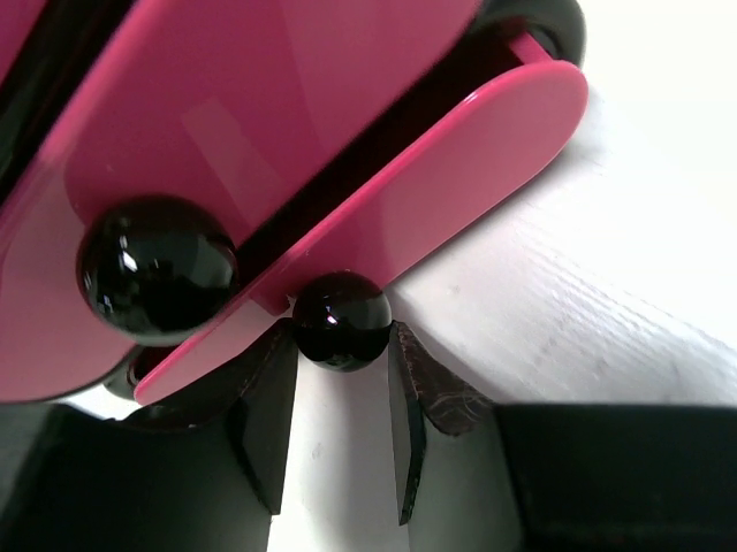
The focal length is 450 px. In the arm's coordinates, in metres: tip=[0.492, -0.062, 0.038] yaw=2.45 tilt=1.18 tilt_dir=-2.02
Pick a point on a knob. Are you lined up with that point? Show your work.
Knob: at (157, 270)
Where the gripper would land if lowered straight down: (343, 331)
Offset right in the image ~ 0.004 m
Offset up in the image ~ 0.003 m
Image right, in the arm's axes = (cos(yaw), sin(yaw)) = (cos(2.45), sin(2.45)) = (-0.770, 0.638)
Image up, in the arm's axes = (-sin(yaw), cos(yaw)) = (-0.638, -0.770)
Move = offset right * image right + offset up * image up = 0.004 * (-0.770, 0.638) + 0.003 * (-0.638, -0.770) = (-0.005, 0.000) m
Goal = tip + move = (0.492, -0.062) + (-0.005, 0.000) = (0.487, -0.062) m
Length of the move = sqrt((-0.005)**2 + 0.000**2) = 0.005 m
Lined up (within 0.02 m)? 0.005 < 0.02, so yes
